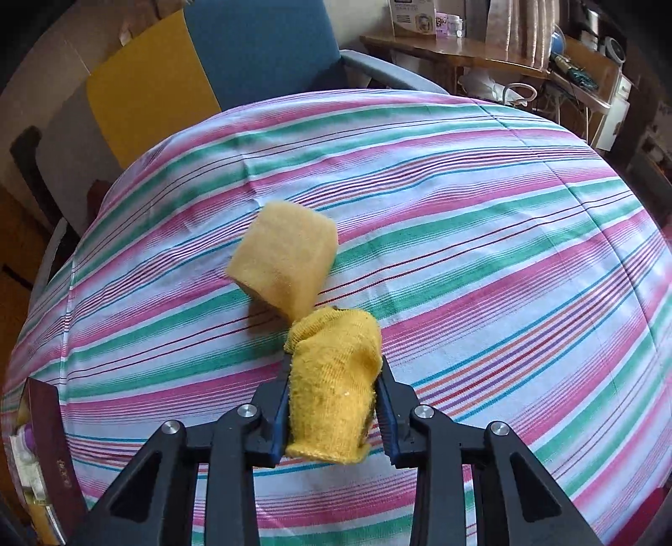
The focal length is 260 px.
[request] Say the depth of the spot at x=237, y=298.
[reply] Somewhere near 186 mm.
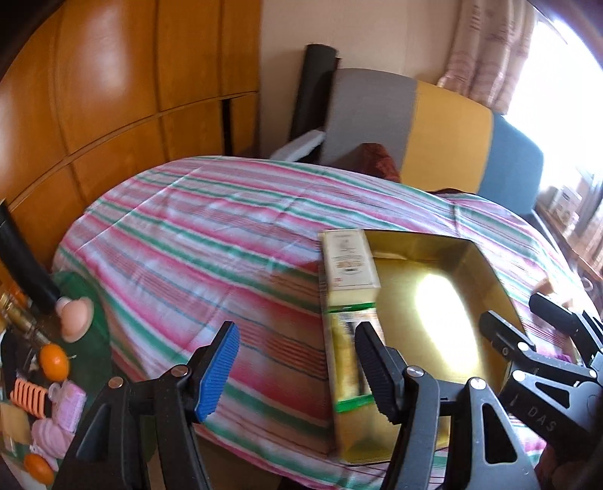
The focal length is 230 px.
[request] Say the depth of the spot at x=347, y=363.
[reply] Somewhere near 201 mm.
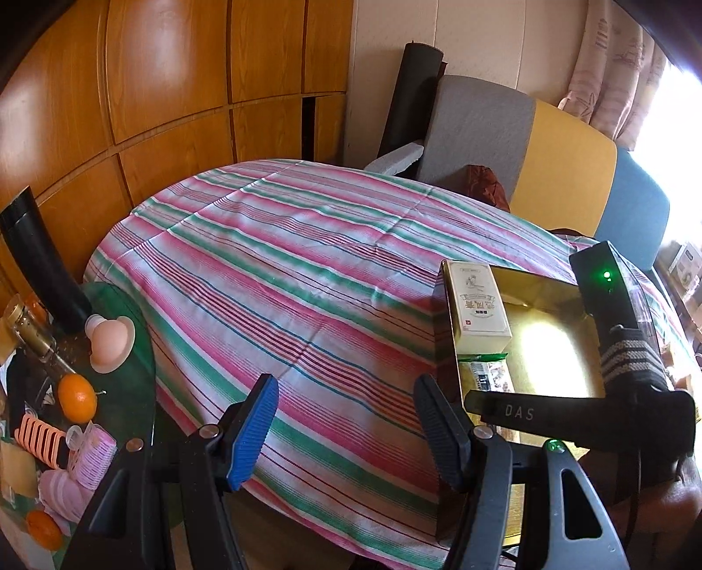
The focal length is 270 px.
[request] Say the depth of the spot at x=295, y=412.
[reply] Somewhere near 208 mm.
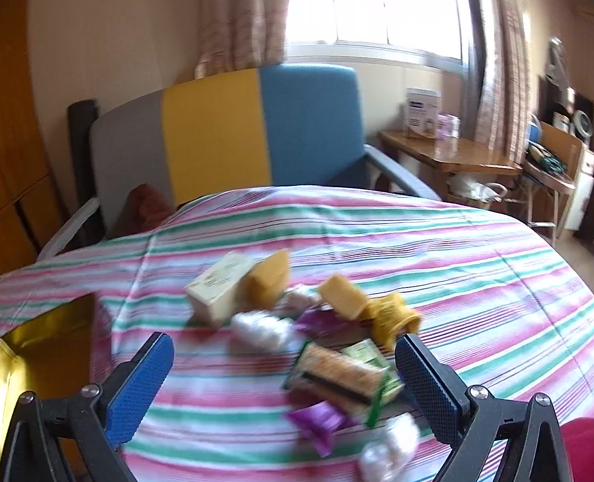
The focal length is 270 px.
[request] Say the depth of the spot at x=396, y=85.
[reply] Somewhere near 1133 mm.
